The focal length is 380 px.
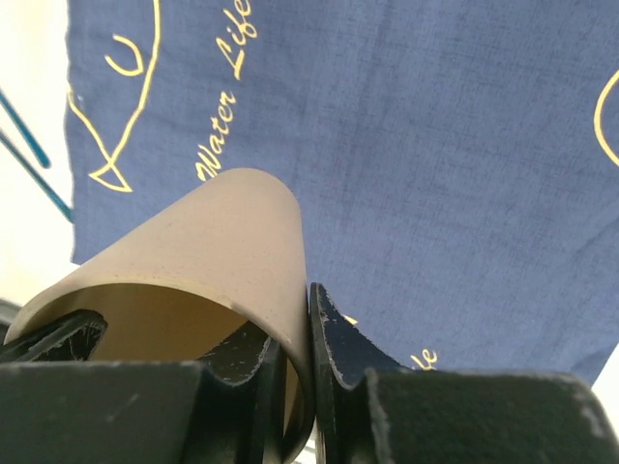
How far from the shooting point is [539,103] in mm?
274

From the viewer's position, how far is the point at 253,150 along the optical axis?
0.332 meters

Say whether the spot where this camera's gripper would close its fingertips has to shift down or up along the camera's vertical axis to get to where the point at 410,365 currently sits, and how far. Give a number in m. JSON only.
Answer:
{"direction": "down", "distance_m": 0.108}

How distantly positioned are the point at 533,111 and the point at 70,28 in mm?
395

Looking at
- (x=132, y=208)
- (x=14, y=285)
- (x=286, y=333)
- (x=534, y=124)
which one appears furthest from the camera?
(x=14, y=285)

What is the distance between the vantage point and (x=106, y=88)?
1.133 feet

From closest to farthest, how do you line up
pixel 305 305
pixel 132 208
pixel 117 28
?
pixel 305 305 → pixel 117 28 → pixel 132 208

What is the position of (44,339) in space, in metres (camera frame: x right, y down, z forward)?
(-0.069, 0.027, 0.097)

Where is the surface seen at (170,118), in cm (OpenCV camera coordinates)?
(-12.5, -10.6, 34.1)

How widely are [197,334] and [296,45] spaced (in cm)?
23.9

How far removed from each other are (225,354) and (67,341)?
0.054m

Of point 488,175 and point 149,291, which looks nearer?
point 149,291

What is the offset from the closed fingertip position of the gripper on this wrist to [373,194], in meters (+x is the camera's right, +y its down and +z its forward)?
(0.058, -0.054, 0.173)

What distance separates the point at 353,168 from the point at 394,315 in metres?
0.144

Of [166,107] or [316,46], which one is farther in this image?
[166,107]

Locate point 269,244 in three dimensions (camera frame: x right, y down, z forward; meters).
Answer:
(-0.014, 0.003, 0.132)

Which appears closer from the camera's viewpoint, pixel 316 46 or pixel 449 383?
pixel 449 383

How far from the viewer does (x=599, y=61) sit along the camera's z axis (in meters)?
0.258

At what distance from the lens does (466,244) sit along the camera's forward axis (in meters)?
0.319

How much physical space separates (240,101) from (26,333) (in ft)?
0.864

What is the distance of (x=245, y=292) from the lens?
3.78 inches

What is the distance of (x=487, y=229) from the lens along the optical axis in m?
0.311

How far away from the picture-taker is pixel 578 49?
0.847ft

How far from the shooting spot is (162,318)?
152mm

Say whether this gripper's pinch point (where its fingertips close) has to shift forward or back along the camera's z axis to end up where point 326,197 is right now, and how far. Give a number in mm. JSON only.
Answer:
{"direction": "forward", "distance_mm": 182}

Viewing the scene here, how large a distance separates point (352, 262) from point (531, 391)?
318 millimetres

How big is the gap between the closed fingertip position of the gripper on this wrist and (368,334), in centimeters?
24.2
